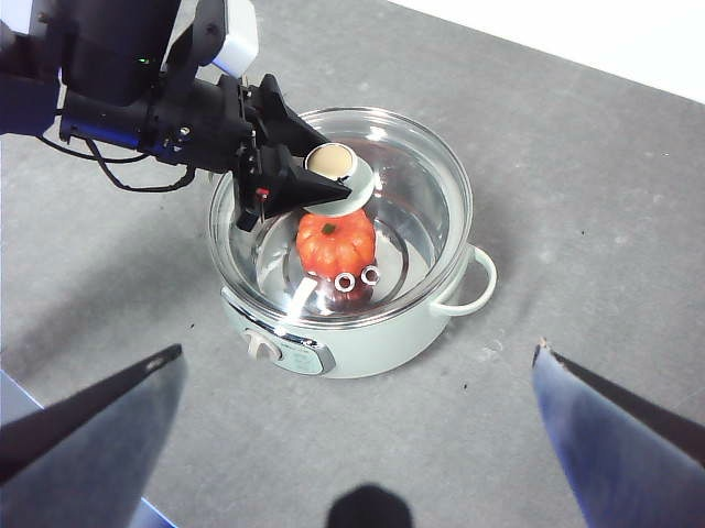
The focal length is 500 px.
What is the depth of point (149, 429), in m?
0.108
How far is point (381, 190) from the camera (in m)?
0.535
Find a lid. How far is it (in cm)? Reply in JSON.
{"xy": [416, 209], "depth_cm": 52.9}
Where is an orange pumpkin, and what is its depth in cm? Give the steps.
Position in the image: (334, 246)
Edge pixels: (296, 248), (374, 241)
Apparent span = √((374 − 296)² + (248 − 241)²) = 78 px
Real span ≈ 7.6 cm
Distance from the camera = focal length × real span ÷ apparent span = 500 × 7.6 ÷ 78 = 48.7 cm
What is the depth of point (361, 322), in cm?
39.3
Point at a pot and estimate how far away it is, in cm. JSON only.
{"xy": [314, 329], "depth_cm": 39.4}
